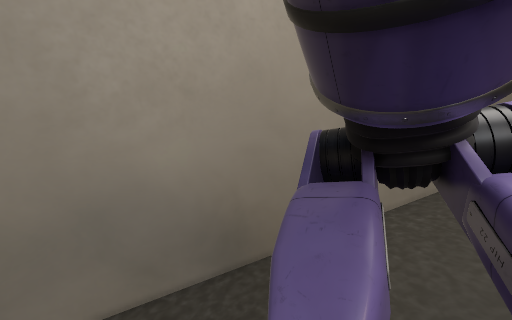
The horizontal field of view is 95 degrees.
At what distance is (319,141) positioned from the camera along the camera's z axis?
37.9 centimetres

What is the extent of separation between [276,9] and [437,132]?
1172mm

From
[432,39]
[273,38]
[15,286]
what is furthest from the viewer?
[273,38]

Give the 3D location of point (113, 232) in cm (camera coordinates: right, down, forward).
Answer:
(-59.6, 30.3, 98.5)

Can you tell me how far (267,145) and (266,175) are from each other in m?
0.156

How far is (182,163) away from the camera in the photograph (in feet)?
3.504

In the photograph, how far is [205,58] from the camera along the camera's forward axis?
1075 mm

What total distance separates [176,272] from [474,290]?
1.167 m

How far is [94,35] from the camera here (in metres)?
0.917

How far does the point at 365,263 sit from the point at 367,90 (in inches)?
5.85

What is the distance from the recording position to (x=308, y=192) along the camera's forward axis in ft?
0.922

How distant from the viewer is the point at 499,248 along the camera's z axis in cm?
20.1

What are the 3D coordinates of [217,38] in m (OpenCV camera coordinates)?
(-0.178, -0.562, 1.089)

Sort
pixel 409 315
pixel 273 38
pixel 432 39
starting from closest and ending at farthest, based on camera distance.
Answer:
pixel 432 39 < pixel 409 315 < pixel 273 38

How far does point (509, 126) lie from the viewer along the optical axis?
11.11 inches

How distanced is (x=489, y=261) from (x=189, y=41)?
115.4 centimetres

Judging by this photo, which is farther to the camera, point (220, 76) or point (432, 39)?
point (220, 76)

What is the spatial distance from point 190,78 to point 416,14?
3.373 ft

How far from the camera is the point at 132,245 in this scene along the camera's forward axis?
101.4 centimetres

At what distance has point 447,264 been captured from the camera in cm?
97.6

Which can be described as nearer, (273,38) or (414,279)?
(414,279)

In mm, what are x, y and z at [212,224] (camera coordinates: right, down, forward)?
(-210, 312, 1137)

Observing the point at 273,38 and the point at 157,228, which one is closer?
the point at 157,228
